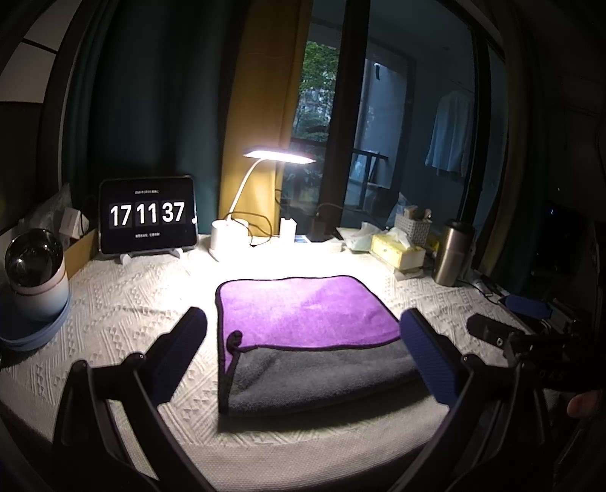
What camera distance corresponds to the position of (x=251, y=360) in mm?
249

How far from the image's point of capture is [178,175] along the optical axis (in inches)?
20.20

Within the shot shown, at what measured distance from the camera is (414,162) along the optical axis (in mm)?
2090

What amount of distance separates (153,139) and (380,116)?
2548 mm

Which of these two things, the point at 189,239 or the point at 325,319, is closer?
the point at 325,319

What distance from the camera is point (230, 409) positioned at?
0.182 meters

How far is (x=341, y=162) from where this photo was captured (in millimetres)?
729

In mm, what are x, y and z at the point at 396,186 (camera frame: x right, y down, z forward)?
(1043, -637, 2340)

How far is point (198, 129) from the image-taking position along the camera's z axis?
0.473 metres

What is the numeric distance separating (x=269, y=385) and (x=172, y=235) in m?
0.414

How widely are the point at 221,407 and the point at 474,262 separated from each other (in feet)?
4.491

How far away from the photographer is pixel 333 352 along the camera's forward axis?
0.291 m

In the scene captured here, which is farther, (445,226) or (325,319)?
(445,226)

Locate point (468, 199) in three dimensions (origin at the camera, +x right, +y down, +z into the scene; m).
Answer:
(0.908, -0.246, 1.005)

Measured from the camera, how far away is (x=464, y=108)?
4.291ft

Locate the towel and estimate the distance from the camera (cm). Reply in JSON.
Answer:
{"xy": [309, 341], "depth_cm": 31.6}

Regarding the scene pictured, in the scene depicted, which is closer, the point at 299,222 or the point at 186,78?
the point at 186,78

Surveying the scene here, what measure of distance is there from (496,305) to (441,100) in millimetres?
1976
